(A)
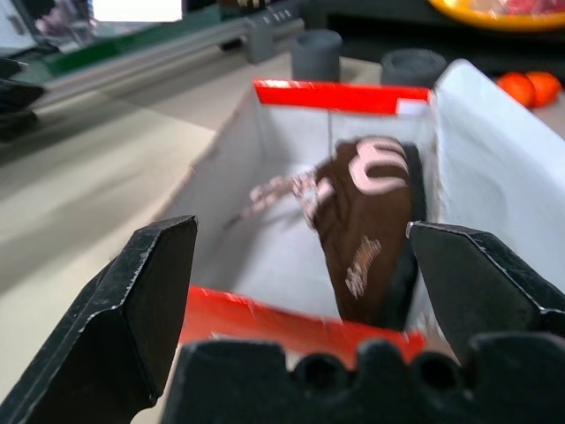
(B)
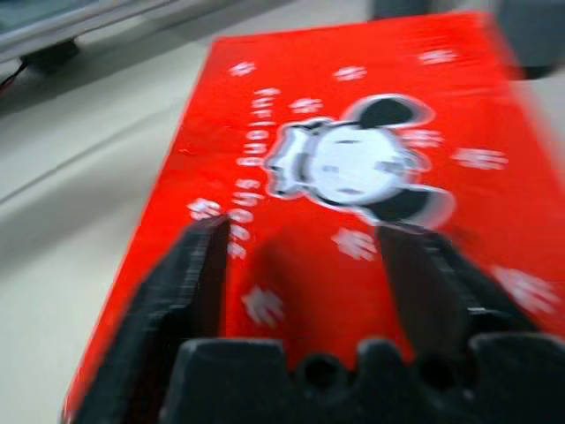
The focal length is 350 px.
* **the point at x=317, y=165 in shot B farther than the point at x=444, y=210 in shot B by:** 2.5 cm
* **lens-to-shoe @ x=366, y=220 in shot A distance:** 21.1 cm
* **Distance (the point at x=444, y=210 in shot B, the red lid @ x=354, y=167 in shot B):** 3.8 cm
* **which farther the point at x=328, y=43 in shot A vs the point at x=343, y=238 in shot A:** the point at x=328, y=43 in shot A
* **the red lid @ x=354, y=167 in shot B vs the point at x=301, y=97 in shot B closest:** the red lid @ x=354, y=167 in shot B
